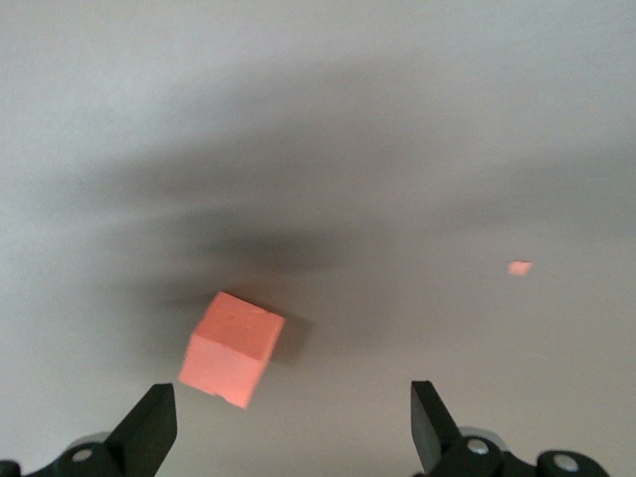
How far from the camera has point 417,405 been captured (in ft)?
0.45

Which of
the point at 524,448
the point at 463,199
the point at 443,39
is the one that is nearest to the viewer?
the point at 443,39

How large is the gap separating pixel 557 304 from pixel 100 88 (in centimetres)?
38.1

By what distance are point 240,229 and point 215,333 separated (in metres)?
0.09

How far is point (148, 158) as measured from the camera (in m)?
0.32

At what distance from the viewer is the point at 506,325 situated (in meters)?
0.31

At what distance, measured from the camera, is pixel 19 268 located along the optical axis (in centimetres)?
40.9

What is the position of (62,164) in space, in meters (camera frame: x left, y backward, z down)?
(0.219, -0.342, -0.064)

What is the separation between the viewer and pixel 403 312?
32.9 centimetres

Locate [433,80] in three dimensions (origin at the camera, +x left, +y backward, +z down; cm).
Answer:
(-7.3, -25.0, -9.9)

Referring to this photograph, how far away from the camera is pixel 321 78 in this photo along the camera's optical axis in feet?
0.87

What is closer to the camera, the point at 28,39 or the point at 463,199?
the point at 463,199

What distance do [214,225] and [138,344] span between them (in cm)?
18.2

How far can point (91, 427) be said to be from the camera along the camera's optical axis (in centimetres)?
50.0

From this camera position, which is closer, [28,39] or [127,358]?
[28,39]

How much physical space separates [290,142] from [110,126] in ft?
0.48

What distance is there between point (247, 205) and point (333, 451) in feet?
0.93

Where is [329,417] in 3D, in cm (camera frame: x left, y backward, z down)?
(-1.1, -40.2, 18.1)

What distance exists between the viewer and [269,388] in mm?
404

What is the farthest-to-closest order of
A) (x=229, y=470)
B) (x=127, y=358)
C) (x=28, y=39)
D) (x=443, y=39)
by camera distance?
1. (x=229, y=470)
2. (x=127, y=358)
3. (x=28, y=39)
4. (x=443, y=39)

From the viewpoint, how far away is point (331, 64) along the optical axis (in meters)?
0.26

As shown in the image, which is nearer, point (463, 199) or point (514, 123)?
point (514, 123)
